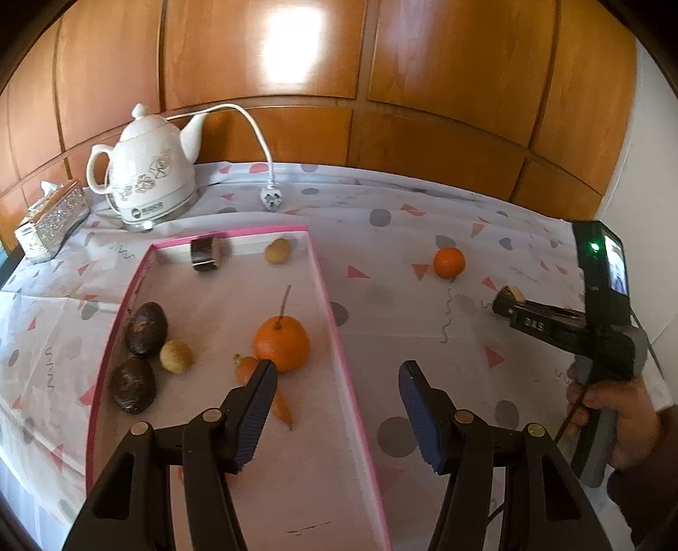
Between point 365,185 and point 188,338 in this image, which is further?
point 365,185

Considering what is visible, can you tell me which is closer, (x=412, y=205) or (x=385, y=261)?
(x=385, y=261)

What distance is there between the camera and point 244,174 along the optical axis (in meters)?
0.409

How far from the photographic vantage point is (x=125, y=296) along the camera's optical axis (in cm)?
18.2

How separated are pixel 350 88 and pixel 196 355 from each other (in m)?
0.456

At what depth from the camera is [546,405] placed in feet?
0.581

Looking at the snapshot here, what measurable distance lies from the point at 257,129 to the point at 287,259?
21.1cm

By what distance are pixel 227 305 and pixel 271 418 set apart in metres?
0.114

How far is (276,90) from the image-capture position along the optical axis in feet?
1.115

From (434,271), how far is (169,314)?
0.297 metres

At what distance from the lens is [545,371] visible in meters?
0.207

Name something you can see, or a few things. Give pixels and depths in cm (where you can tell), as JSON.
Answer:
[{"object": "white teapot kettle", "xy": [148, 170], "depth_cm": 26.4}, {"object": "glittery tissue box", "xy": [53, 221]}, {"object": "small carrot", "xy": [248, 369]}, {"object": "pink-rimmed tray", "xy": [320, 289], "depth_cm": 21.7}]

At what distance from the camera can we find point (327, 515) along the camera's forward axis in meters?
0.115

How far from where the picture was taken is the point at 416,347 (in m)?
0.218

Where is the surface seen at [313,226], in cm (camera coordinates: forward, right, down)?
(32.1, -3.0, -8.5)

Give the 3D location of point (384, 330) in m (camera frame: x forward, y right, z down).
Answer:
(0.227, 0.043, 0.032)

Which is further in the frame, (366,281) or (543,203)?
(543,203)

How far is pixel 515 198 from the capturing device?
0.479 metres
